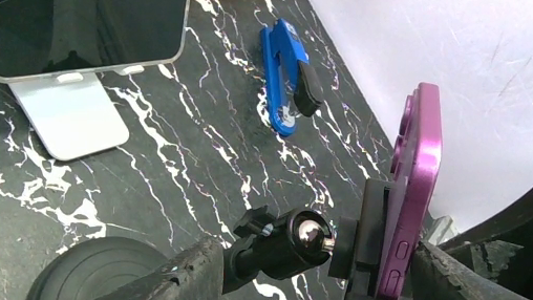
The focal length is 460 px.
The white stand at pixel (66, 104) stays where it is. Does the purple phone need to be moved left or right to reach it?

left

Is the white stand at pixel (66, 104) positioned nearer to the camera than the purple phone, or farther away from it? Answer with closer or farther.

farther

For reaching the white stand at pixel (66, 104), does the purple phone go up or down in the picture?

up

